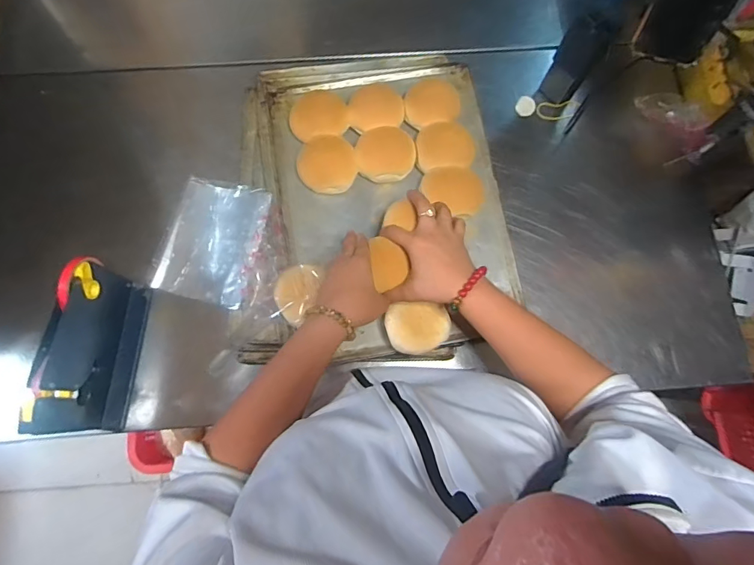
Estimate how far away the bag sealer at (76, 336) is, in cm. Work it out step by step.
Edges: (93, 258), (56, 434)
Real size: about 24.0 cm
Size in the image = sqrt((93 - 56)^2 + (434 - 258)^2) = 180 px
Focal length: about 450 px
Distance from the camera = focal length * real size / size in the image = 450 * 24.0 / 180 = 60.0 cm
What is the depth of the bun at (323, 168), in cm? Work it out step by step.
Edges: (296, 165), (357, 165)
Real size: about 9.2 cm
Size in the image = 357 - 296 = 61 px
Distance from the camera = focal length * real size / size in the image = 450 * 9.2 / 61 = 67.9 cm
